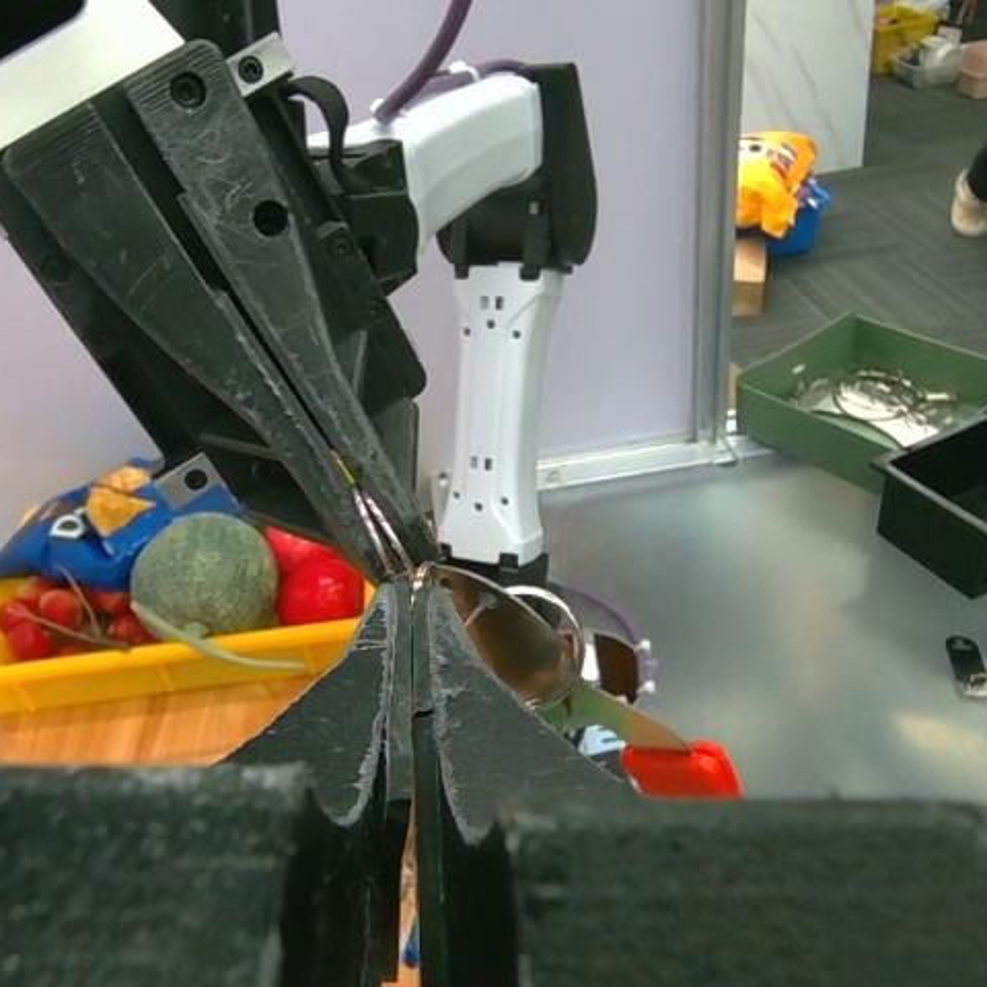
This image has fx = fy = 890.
Input: which direction does the green melon need to be dragged to reach the green tray near column 835, row 443, right or left? Format: JSON
Output: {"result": "right"}
Input: Is the green melon too wide for a 25 cm grip? Format: JSON
Output: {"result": false}
